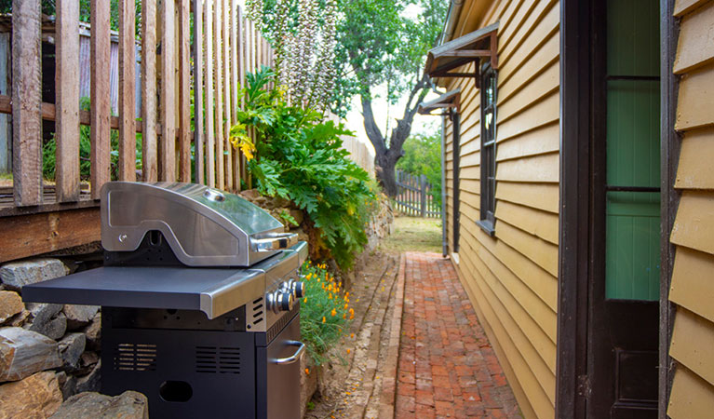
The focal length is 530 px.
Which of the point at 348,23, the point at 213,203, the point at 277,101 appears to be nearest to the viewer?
the point at 213,203

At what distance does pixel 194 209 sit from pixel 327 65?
466 cm

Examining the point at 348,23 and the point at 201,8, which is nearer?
the point at 201,8

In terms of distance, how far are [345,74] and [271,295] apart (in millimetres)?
16358

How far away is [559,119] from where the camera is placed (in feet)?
9.85

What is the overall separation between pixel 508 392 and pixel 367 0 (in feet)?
48.9

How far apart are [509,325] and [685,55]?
314 centimetres

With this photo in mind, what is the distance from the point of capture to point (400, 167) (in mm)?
29828

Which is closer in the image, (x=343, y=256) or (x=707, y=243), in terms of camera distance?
(x=707, y=243)

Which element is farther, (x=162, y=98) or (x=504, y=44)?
(x=504, y=44)

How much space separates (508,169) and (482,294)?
78.8 inches

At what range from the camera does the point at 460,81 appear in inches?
339

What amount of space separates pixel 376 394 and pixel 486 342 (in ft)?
6.00

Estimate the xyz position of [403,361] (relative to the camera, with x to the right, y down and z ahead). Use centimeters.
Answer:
(43, 139, 484)

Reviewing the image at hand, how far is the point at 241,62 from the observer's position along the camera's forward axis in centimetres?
489

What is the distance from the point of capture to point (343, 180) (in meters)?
5.66

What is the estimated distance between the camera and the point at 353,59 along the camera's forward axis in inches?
682

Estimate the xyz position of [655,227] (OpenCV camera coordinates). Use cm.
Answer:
(159, 10, 282)

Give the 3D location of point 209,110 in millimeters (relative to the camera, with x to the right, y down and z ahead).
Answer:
(-1088, -733, 3912)

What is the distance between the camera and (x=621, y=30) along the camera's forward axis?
284cm

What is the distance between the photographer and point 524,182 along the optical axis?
3.95 m

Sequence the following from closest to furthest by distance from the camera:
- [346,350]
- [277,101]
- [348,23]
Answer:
[346,350]
[277,101]
[348,23]

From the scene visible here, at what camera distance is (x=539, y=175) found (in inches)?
137
